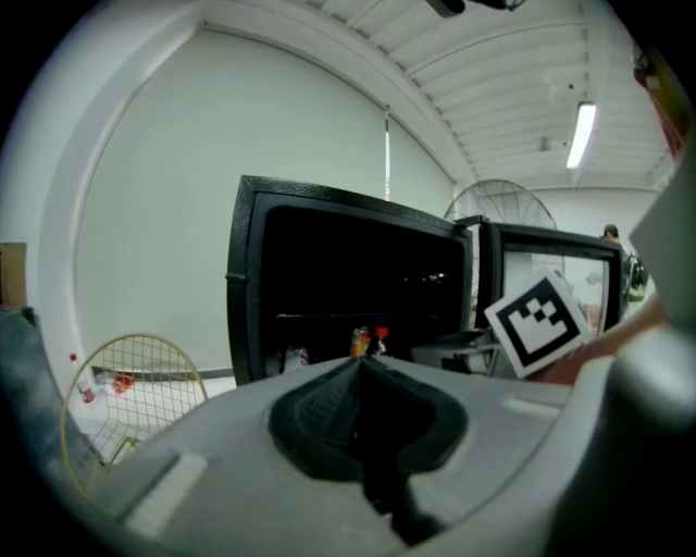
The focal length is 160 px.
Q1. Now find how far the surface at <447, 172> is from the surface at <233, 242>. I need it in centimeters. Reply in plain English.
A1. A string stretched from the surface at <233, 242> to the surface at <447, 172> would measure 283.8 cm.

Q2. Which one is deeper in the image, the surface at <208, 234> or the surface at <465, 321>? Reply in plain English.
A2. For the surface at <465, 321> versus the surface at <208, 234>, the deeper object is the surface at <208, 234>.

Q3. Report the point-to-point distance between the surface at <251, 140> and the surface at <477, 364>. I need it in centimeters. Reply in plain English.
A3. The actual distance between the surface at <251, 140> and the surface at <477, 364> is close to 106.5 cm.

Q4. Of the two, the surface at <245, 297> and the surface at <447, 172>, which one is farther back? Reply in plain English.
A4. Of the pair the surface at <245, 297> and the surface at <447, 172>, the one farther out is the surface at <447, 172>.

